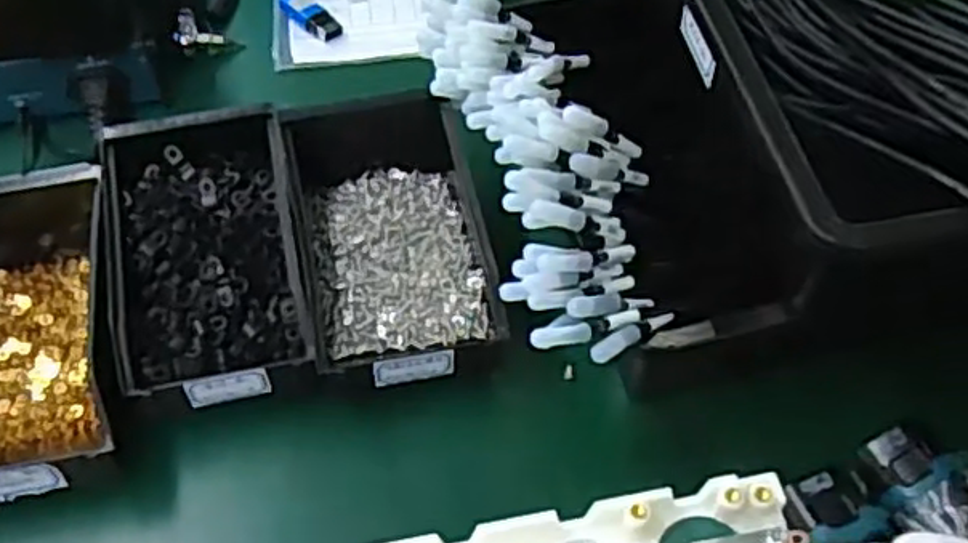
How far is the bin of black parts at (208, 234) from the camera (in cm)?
56.0
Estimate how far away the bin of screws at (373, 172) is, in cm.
57.2
